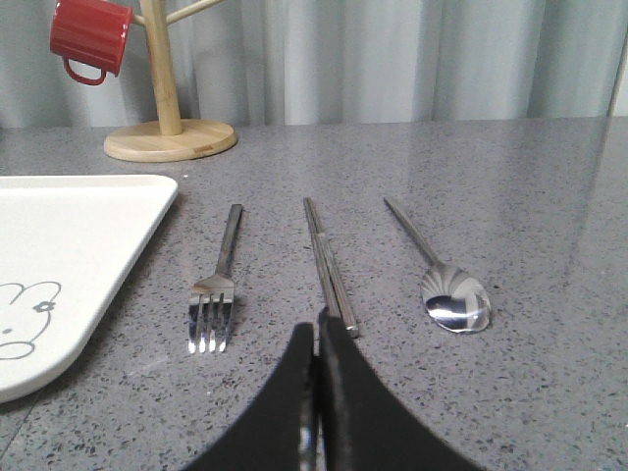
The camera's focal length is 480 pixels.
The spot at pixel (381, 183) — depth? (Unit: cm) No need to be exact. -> About 45 centimeters.
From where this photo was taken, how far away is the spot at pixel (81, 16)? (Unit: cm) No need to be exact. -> About 48 centimeters.
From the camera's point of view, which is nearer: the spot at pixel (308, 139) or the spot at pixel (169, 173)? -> The spot at pixel (169, 173).
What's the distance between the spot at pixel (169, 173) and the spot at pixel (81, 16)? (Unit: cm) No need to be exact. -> About 17 centimeters.
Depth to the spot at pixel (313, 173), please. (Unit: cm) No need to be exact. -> About 48 centimeters.
